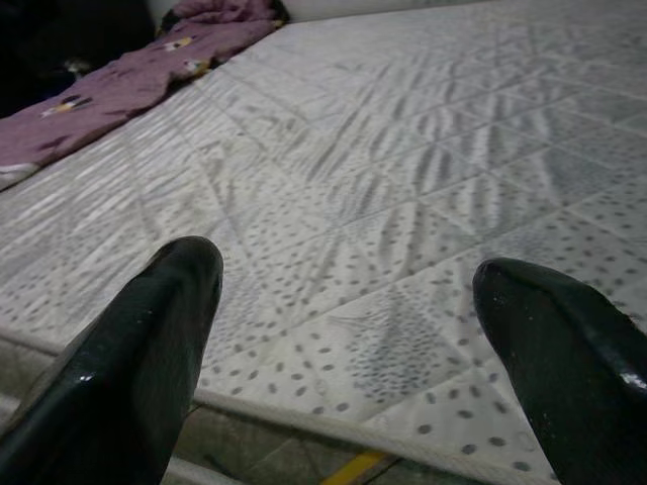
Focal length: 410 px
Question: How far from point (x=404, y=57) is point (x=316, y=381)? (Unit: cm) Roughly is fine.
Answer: 78

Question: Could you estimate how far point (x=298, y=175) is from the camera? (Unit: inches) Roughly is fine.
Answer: 21

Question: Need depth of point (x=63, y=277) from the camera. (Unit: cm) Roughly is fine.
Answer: 45

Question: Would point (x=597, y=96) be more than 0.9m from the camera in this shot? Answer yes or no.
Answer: no

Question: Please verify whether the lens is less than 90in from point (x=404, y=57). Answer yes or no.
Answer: yes

